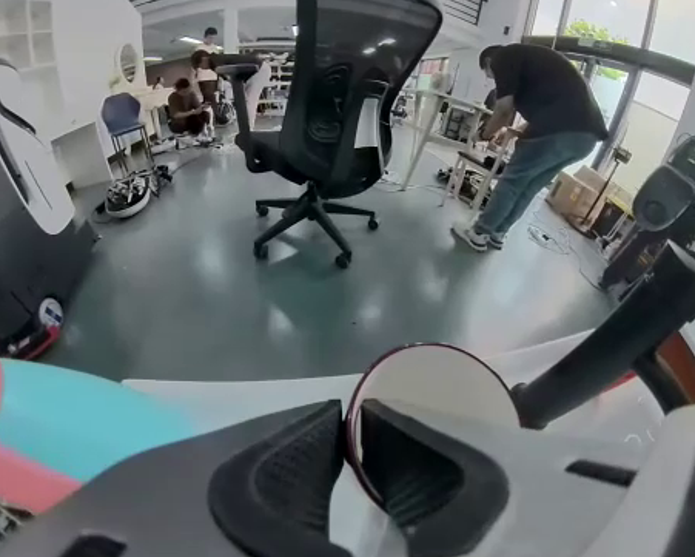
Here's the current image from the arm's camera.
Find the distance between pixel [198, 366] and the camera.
Roughly 0.652 m.

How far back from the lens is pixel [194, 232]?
Roughly 1.130 m.

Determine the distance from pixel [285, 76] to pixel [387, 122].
Roughly 5.161 m.

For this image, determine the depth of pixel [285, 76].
Roughly 4.022 m.

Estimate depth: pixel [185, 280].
Roughly 0.891 m.

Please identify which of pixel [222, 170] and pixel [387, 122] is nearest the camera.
Pixel [387, 122].

